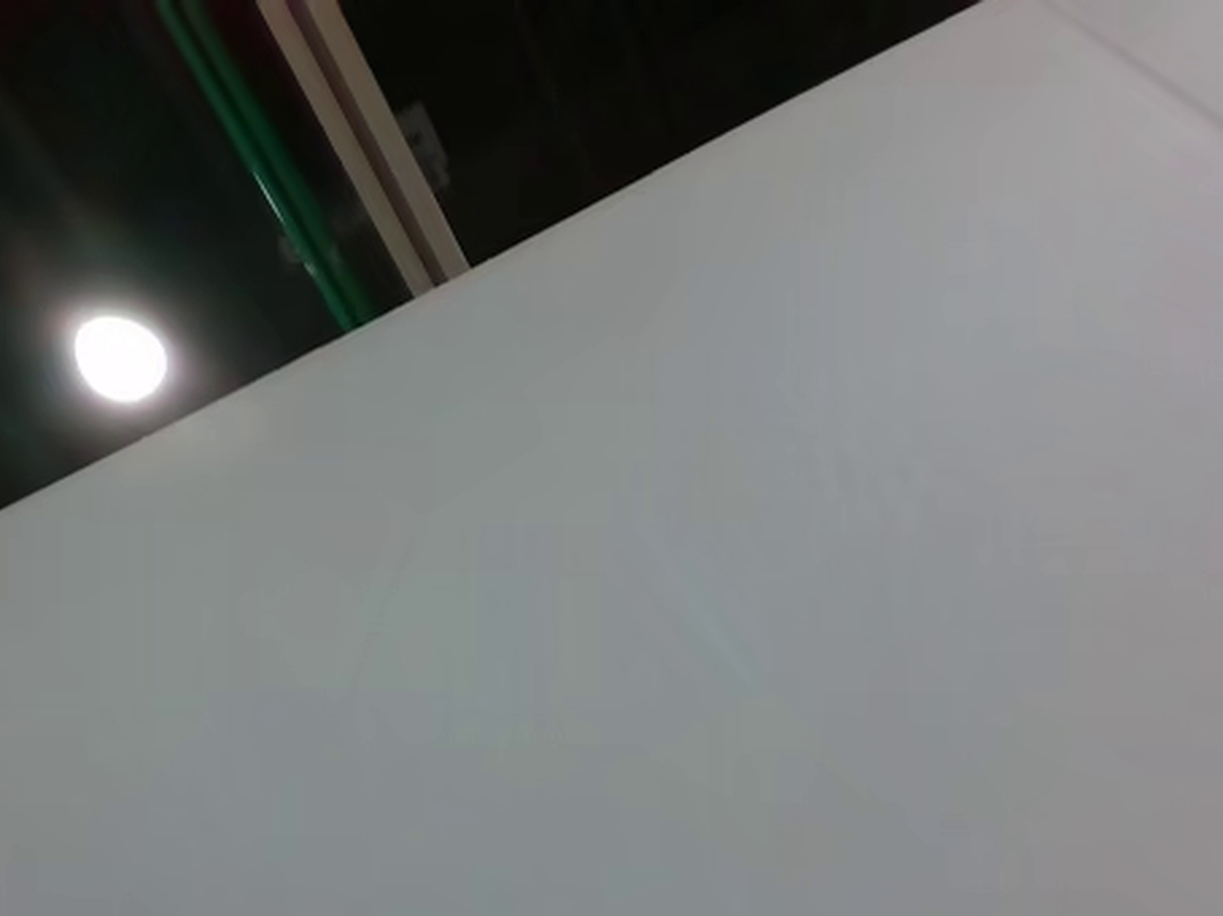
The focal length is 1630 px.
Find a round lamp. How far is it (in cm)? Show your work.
Pixel: (117, 351)
Edge pixels: (86, 388), (149, 325)
Size in the image = √((149 − 86)² + (388 − 325)²) = 89 px
Physical size ≈ 20.3 cm
Distance from the camera = focal length × physical size / size in the image = 1630 × 20.3 / 89 = 371.8 cm
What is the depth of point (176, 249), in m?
3.572
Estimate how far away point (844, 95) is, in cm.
119.0
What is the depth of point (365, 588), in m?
0.965
